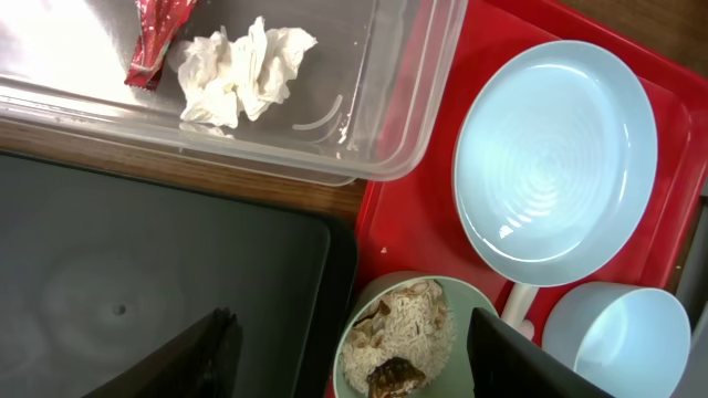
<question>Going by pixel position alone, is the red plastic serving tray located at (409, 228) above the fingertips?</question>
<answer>yes</answer>
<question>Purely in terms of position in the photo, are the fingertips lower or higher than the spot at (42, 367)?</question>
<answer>higher</answer>
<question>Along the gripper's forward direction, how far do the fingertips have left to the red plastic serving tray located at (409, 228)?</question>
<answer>about 158 mm</answer>
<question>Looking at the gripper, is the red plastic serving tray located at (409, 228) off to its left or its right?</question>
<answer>right</answer>
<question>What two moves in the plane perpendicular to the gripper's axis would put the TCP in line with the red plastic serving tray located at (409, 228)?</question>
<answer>right: 41 mm, down: 63 mm</answer>
